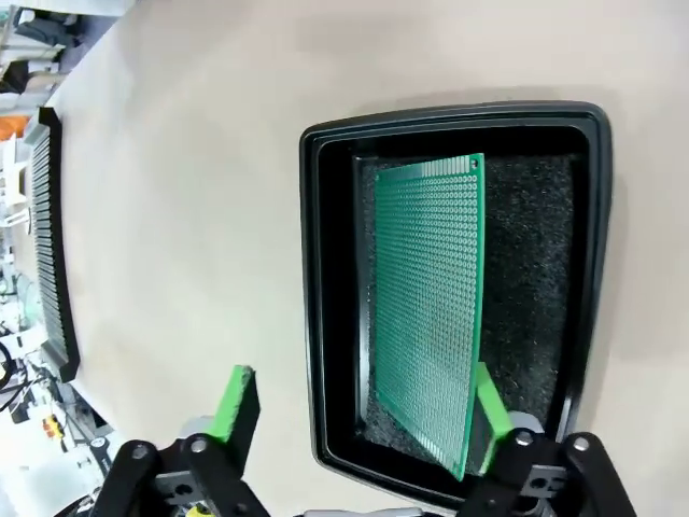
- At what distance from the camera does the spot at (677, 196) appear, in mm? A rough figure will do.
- 118 mm.
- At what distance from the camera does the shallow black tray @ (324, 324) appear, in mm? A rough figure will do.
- 195 mm.
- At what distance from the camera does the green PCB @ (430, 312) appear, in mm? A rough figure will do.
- 155 mm.
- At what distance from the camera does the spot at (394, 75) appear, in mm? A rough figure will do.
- 184 mm.
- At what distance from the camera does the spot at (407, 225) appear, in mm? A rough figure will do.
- 167 mm.
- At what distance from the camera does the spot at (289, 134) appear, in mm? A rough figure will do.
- 230 mm.
